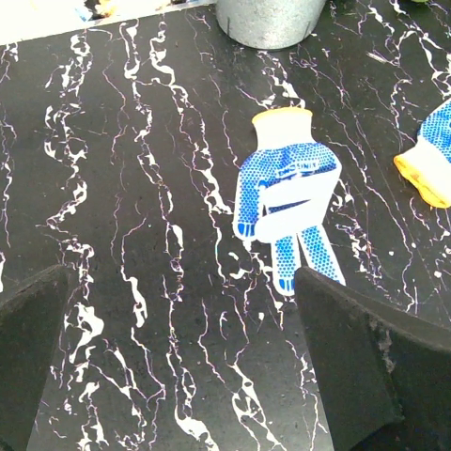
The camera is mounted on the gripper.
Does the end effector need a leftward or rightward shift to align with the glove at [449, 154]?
right
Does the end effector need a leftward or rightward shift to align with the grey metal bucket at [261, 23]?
right
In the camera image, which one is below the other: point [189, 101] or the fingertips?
the fingertips
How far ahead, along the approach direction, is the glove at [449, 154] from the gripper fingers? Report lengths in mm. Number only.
253
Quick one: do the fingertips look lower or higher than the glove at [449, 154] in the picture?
lower
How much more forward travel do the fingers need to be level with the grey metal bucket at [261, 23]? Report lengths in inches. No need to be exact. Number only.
16
